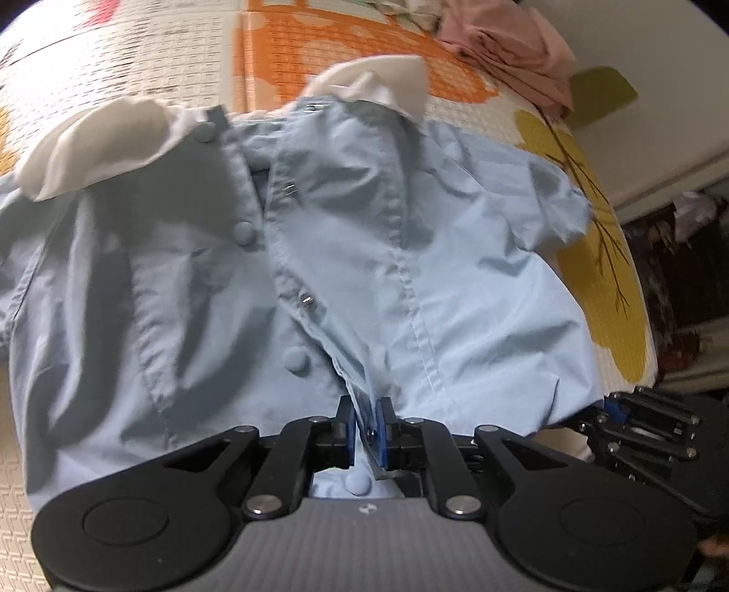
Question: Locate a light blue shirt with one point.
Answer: <456, 283>

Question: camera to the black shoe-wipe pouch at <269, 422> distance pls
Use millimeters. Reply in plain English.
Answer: I don't see any black shoe-wipe pouch in this image.

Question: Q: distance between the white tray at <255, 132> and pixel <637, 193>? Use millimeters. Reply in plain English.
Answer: I can't answer that: there isn't a white tray in the photo.

